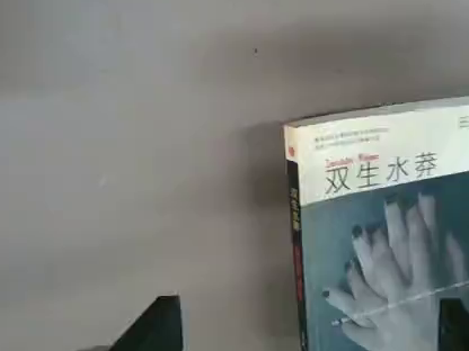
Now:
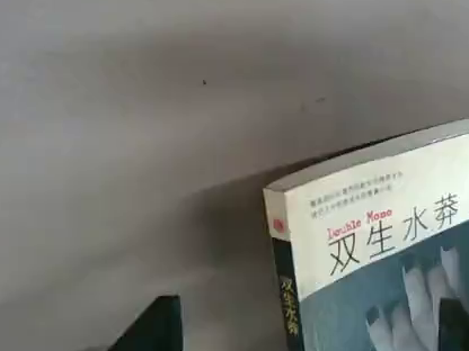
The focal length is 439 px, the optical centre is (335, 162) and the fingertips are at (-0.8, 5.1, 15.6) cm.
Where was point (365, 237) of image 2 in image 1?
[356, 172]
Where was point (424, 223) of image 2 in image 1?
[405, 170]
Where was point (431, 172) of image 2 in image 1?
[414, 133]
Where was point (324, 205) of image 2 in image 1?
[325, 142]
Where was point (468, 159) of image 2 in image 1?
[449, 127]
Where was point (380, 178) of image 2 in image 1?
[370, 130]
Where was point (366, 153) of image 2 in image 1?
[364, 112]
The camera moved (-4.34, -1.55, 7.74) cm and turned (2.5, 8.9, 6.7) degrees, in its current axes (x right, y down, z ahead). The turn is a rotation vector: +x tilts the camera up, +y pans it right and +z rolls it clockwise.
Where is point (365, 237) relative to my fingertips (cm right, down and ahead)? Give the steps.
Same point in image 1: (356, 172)
Lens distortion: small
Corrected for the turn = (356, 172) rotated by (-2.5, -8.9, -6.7) degrees = (290, 193)
Shift in x = 290 − 365 = -75 px
Pixels from centre = 290 − 335 = -45 px
Depth = (focal length × move right − pixels from centre × move ahead) / shift = (439 × (-4.34) − (-45) × 7.74) / (-75) = (-1905.26 − (-348.3)) / (-75) = -1556.96 / (-75) = 20.8 cm
Right of the camera = (x − centre x) × depth / focal length = (365 − 335) × 20.8 / 439 = 1.4 cm
Down from the camera = (y − centre y) × depth / focal length = (237 − 162) × 20.8 / 439 = 3.6 cm
From the fingertips = (right, down, depth) − fingertips = (1.4, 3.6, 20.8) − (-0.8, 5.1, 15.6) = (2.2, -1.5, 5.2) cm
Between the fingers? no
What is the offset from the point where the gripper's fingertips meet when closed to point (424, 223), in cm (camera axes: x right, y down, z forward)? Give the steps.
Same point in image 1: (405, 170)
Lens distortion: small
Corrected for the turn = (405, 170) rotated by (-2.5, -8.9, -6.7) degrees = (338, 185)
Shift in x = 338 − 424 = -86 px
Pixels from centre = 338 − 335 = 3 px
Depth = (focal length × move right − pixels from centre × move ahead) / shift = (439 × (-4.34) − 3 × 7.74) / (-86) = (-1905.26 − 23.22) / (-86) = -1928.48 / (-86) = 22.4 cm
Right of the camera = (x − centre x) × depth / focal length = (424 − 335) × 22.4 / 439 = 4.5 cm
Down from the camera = (y − centre y) × depth / focal length = (223 − 162) × 22.4 / 439 = 3.1 cm
From the fingertips = (right, down, depth) − fingertips = (4.5, 3.1, 22.4) − (-0.8, 5.1, 15.6) = (5.3, -2.0, 6.8) cm
Between the fingers? no
